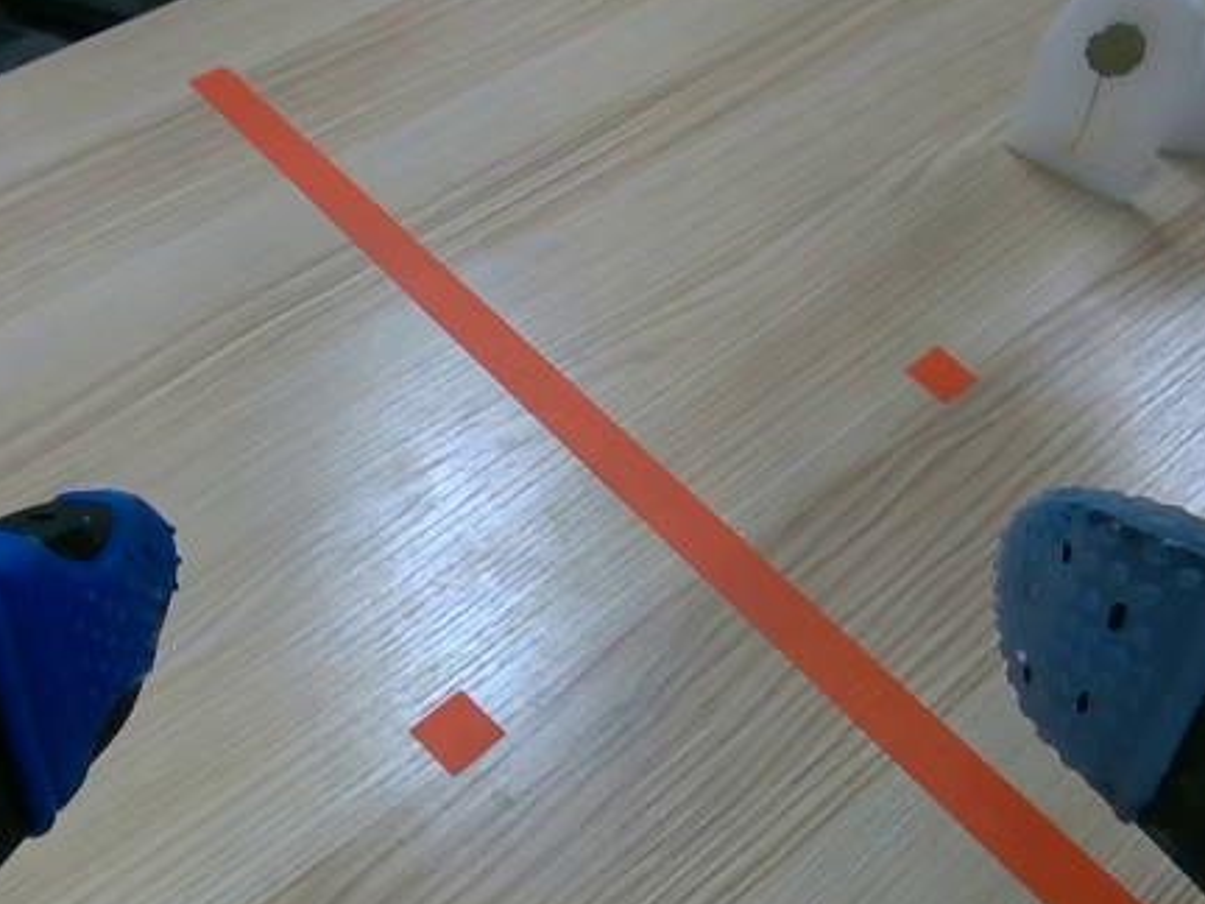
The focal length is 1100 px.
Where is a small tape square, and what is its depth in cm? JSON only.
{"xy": [458, 735], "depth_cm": 31.7}
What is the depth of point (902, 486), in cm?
36.2
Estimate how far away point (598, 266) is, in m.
0.42
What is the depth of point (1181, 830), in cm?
9.3
